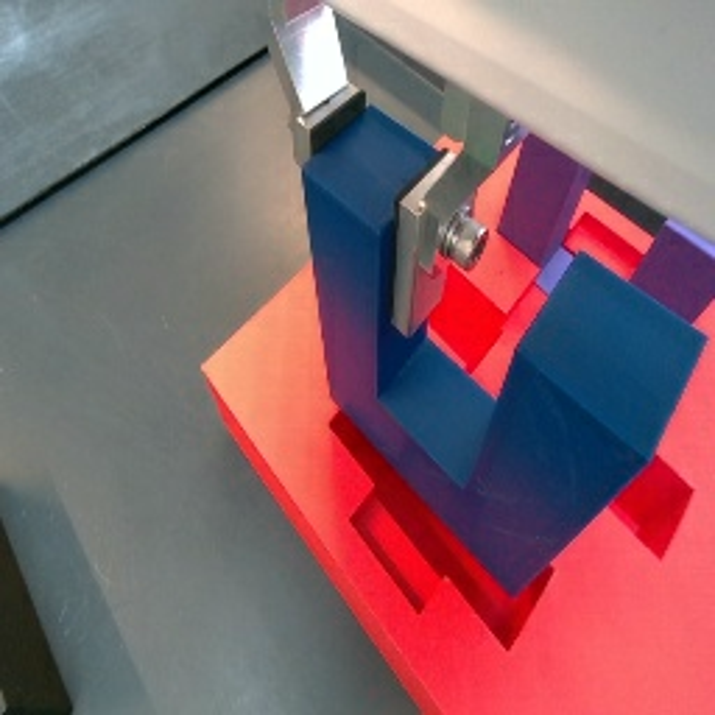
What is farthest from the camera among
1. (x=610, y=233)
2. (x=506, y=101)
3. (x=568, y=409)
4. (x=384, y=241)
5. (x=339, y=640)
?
(x=610, y=233)

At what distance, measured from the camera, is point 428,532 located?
228 millimetres

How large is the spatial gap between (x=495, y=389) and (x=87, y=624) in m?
0.229

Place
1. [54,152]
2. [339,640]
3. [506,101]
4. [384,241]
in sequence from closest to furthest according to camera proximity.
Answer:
1. [506,101]
2. [384,241]
3. [339,640]
4. [54,152]

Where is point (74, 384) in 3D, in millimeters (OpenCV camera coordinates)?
(-177, 13, 278)

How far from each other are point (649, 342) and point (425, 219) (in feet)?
0.188

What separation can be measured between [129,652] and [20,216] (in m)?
0.271

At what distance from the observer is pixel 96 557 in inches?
9.26

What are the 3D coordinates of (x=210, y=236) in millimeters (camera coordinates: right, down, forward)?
(-105, -69, 328)

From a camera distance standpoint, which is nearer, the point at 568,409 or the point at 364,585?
the point at 568,409

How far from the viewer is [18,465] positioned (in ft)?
0.840

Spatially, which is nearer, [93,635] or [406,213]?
[406,213]

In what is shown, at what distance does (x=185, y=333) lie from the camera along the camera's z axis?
0.293 metres

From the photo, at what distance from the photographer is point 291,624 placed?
0.728ft

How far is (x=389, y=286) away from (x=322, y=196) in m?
0.029

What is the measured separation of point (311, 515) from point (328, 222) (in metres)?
0.101

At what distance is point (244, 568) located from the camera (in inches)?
9.17

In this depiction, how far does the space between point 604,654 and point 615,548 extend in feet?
0.110

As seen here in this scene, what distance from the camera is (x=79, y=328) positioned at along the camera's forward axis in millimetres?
295

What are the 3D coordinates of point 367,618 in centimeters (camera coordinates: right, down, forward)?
(0.8, 8.9, 19.6)

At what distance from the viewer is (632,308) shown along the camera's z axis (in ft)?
0.342

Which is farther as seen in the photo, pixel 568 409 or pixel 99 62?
pixel 99 62

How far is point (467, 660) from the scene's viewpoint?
0.550 ft
